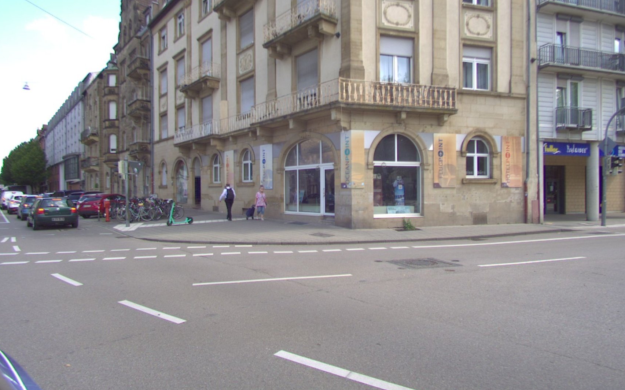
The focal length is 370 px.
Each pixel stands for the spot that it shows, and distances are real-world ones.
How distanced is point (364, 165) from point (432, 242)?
147 inches

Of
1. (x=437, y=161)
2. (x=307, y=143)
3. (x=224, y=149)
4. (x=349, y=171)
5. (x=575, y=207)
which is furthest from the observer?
(x=575, y=207)

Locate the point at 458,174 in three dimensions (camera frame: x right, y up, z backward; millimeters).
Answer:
(6182, 856, -15626)

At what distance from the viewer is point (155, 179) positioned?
3114cm

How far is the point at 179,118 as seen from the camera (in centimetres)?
2763

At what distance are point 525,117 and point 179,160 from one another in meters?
22.2

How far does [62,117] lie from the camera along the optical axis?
73640 mm

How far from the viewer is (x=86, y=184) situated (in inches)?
2102

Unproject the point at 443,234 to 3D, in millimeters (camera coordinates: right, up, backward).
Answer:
(5058, -1484, -14318)

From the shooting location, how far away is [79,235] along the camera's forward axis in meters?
15.5

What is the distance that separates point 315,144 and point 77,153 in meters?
58.3

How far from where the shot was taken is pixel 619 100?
19268 mm

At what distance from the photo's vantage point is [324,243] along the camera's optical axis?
12.2 meters

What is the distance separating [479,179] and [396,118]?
4863 millimetres

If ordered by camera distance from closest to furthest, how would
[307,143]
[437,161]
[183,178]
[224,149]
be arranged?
1. [437,161]
2. [307,143]
3. [224,149]
4. [183,178]

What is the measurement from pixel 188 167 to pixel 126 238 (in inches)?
455

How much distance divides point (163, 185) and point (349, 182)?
69.3 feet

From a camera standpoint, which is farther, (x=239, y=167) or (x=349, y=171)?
(x=239, y=167)

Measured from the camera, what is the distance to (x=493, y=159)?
637 inches

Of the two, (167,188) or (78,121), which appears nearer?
(167,188)

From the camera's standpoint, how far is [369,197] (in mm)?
14428

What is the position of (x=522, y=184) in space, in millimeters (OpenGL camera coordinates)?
(9335, 471, -16553)

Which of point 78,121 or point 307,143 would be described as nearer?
point 307,143
